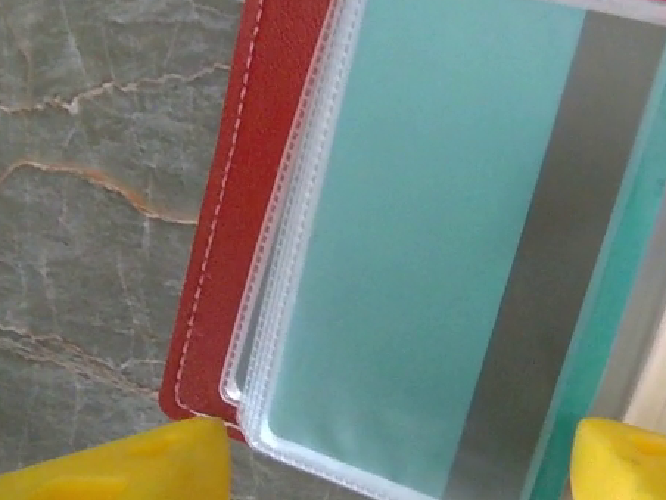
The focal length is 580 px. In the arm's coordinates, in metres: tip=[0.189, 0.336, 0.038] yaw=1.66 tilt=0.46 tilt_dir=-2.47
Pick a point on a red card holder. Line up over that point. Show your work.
Red card holder: at (235, 176)
Spot straight below the gripper: (415, 424)
Offset right in the picture ≈ -0.039 m
Offset up in the picture ≈ 0.045 m
Picture right, in the arm's axes = (cos(yaw), sin(yaw)) = (cos(1.66), sin(1.66)) = (-0.089, 0.996)
Picture up, in the arm's axes = (-sin(yaw), cos(yaw)) = (-0.996, -0.089)
Move = offset right × picture right + offset up × picture up = -0.039 × (-0.089, 0.996) + 0.045 × (-0.996, -0.089) = (-0.041, -0.043) m
Goal = tip + move = (0.189, 0.336) + (-0.041, -0.043) = (0.148, 0.293) m
Length of the move = √((-0.041)² + (-0.043)²) = 0.059 m
Lined up already (within 0.02 m)? 0.059 ≥ 0.02, so no
